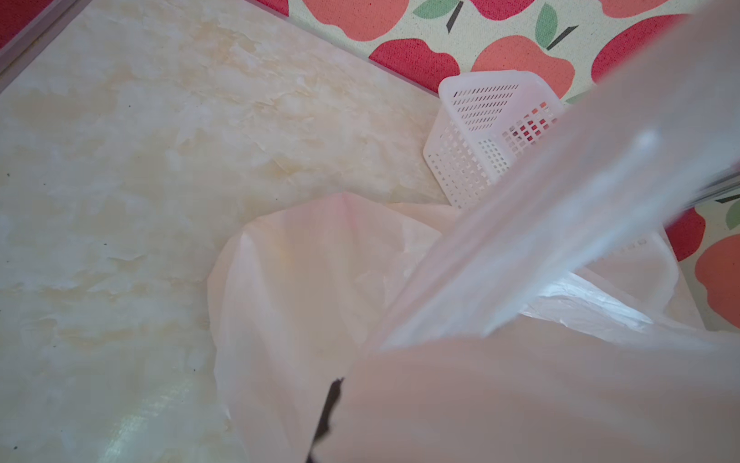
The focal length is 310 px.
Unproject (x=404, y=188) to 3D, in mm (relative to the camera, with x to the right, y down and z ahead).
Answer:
(47, -59, 443)

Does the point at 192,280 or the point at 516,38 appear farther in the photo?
the point at 516,38

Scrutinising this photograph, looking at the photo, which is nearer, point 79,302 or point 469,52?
point 79,302

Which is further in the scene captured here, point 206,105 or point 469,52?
point 469,52

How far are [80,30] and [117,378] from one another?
35.9 centimetres

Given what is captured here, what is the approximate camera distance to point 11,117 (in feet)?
0.843

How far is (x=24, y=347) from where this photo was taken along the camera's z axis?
0.210 meters

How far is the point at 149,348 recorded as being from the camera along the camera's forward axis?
244 millimetres

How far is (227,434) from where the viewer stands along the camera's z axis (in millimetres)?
247

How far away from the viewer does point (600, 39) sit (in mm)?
518

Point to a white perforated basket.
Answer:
[483, 142]

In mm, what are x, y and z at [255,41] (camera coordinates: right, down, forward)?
(-169, -260, 426)

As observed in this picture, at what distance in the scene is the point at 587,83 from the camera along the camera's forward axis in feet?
1.907

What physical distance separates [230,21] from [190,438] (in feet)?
1.571

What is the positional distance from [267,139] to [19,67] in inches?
9.77

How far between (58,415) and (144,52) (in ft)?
1.167

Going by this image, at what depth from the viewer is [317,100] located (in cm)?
43.6

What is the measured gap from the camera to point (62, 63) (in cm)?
29.5
